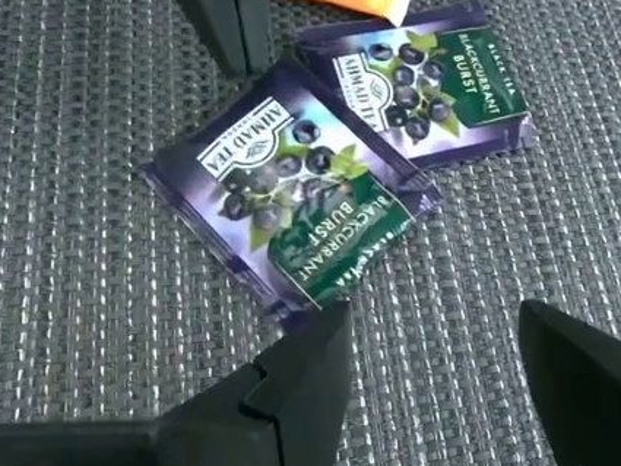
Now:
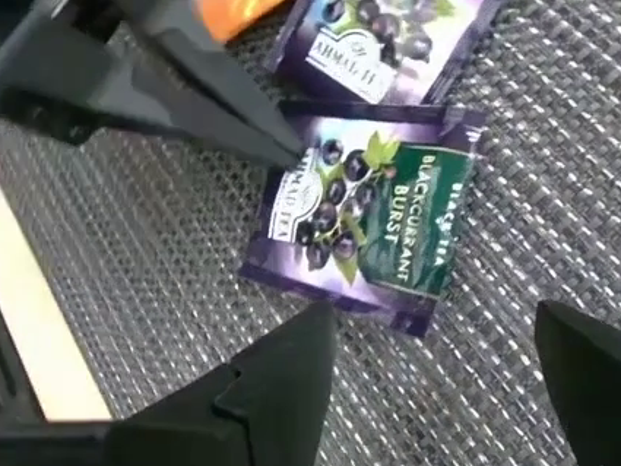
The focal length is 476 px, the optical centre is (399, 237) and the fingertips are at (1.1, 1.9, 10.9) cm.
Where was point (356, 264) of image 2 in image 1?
[269, 238]
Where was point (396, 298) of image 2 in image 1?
[285, 288]
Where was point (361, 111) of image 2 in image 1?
[350, 120]
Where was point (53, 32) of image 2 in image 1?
out of view
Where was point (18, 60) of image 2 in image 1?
out of view
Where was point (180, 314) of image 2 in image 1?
[36, 159]
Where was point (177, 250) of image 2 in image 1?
[86, 102]
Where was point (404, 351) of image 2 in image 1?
[261, 335]
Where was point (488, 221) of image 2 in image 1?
[401, 277]
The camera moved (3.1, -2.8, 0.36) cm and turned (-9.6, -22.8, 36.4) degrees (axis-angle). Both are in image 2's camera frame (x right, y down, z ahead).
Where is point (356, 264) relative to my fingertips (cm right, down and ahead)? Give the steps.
Match in image 1: (269, 238)
Lens distortion: small
With the camera's turn undone = (269, 238) rotated by (9.6, 22.8, -36.4) degrees = (450, 180)
Disparity in x = 450 - 356 = 94 px
Pixels from centre = 450 - 399 = 51 px
Depth = (focal length * move right - pixels from centre * move ahead) / disparity = (476 * 3.1 - 51 * 0.36) / 94 = (1475.6 - 18.36) / 94 = 1457.24 / 94 = 15.5 cm
Right of the camera = (x - centre x) * depth / focal length = (356 - 399) * 15.5 / 476 = -1.4 cm
Down from the camera = (y - centre y) * depth / focal length = (264 - 237) * 15.5 / 476 = 0.9 cm
Offset = (right, down, depth) - fingertips = (-1.4, 0.9, 15.5) - (1.1, 1.9, 10.9) = (-2.5, -1.0, 4.6) cm
Between the fingers? no
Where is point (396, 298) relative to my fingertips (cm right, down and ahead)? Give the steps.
Match in image 1: (285, 288)
Lens distortion: small
With the camera's turn undone = (285, 288) rotated by (9.6, 22.8, -36.4) degrees = (492, 210)
Disparity in x = 492 - 396 = 96 px
Pixels from centre = 492 - 399 = 93 px
Depth = (focal length * move right - pixels from centre * move ahead) / disparity = (476 * 3.1 - 93 * 0.36) / 96 = (1475.6 - 33.48) / 96 = 1442.12 / 96 = 15.0 cm
Right of the camera = (x - centre x) * depth / focal length = (396 - 399) * 15.0 / 476 = -0.1 cm
Down from the camera = (y - centre y) * depth / focal length = (298 - 237) * 15.0 / 476 = 1.9 cm
Offset = (right, down, depth) - fingertips = (-0.1, 1.9, 15.0) - (1.1, 1.9, 10.9) = (-1.2, 0.0, 4.1) cm
Between the fingers? no
